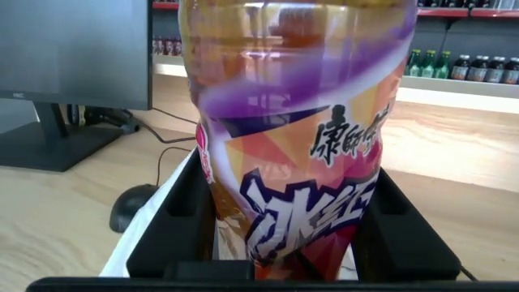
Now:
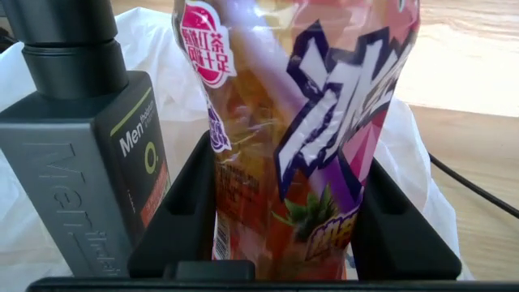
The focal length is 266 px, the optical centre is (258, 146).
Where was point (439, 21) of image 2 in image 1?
[409, 118]
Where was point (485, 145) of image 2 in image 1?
[436, 201]
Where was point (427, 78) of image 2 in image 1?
[406, 152]
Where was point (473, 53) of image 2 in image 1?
[433, 138]
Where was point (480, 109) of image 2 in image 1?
[444, 175]
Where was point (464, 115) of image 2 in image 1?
[430, 179]
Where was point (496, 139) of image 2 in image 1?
[445, 198]
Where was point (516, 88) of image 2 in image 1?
[466, 162]
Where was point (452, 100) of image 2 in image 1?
[424, 168]
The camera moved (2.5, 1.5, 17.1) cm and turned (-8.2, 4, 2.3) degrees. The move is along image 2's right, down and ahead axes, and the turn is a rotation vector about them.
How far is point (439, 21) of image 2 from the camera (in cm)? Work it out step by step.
Same point in image 1: (409, 118)
Lens distortion: small
Corrected for the turn = (409, 118) rotated by (8.2, -4, -2.3) degrees = (387, 75)
Disparity in y = 75 - 21 = 54 px
Pixels from centre = 75 - 146 = -71 px
Depth = (focal length * move down - pixels from centre * move ahead) / disparity = (266 * 1.5 - (-71) * 17.1) / 54 = (399 - (-1214.1)) / 54 = 1613.1 / 54 = 29.9 cm
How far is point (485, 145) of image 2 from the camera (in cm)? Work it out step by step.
Same point in image 1: (436, 201)
Lens distortion: small
Corrected for the turn = (436, 201) rotated by (8.2, -4, -2.3) degrees = (409, 154)
Disparity in x = 409 - 485 = -76 px
Pixels from centre = 409 - 258 = 151 px
Depth = (focal length * move right - pixels from centre * move ahead) / disparity = (266 * 2.5 - 151 * 17.1) / (-76) = (665 - 2582.1) / (-76) = -1917.1 / (-76) = 25.2 cm
